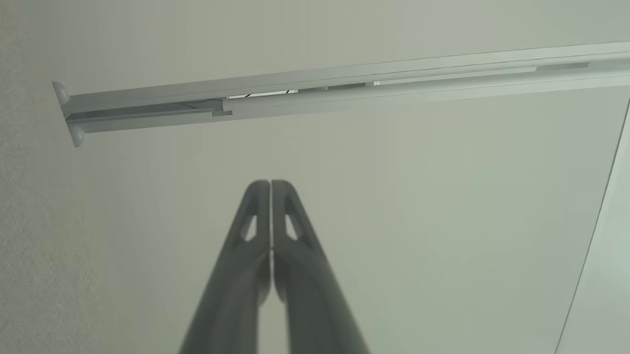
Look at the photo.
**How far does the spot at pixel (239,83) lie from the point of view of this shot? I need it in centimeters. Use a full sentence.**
Relative to the camera, the spot at pixel (239,83) sits at a depth of 64.6 centimeters.

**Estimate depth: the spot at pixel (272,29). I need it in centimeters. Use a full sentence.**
The range from the camera to the spot at pixel (272,29) is 61.7 centimeters.

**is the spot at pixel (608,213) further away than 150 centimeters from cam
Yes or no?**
No.

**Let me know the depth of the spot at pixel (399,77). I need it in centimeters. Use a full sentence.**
The camera is separated from the spot at pixel (399,77) by 71.2 centimeters.

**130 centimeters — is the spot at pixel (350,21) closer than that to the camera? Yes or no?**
Yes.

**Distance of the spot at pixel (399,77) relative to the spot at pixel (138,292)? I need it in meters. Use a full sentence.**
Taking depth into account, the spot at pixel (138,292) and the spot at pixel (399,77) are 0.705 meters apart.

